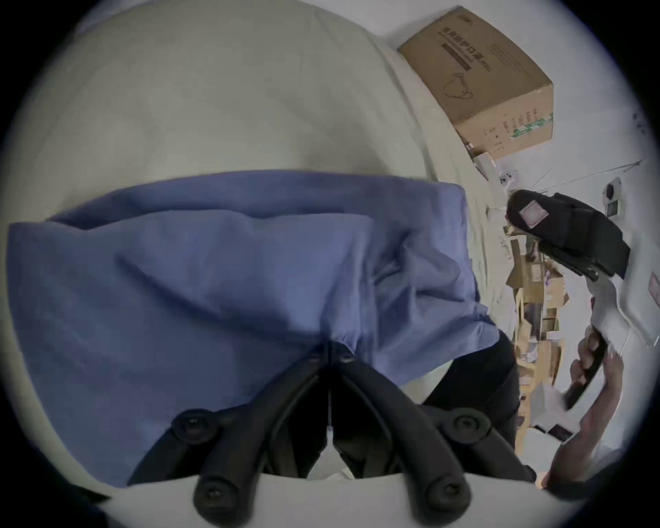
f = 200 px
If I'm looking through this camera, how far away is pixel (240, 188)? 0.102 m from the camera.
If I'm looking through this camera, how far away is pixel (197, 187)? 0.088 m from the camera.
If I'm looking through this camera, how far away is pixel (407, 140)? 0.223 m from the camera.
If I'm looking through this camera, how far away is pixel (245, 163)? 0.104 m from the camera.
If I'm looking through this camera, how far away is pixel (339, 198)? 0.133 m from the camera.
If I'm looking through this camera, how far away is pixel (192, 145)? 0.086 m from the camera.
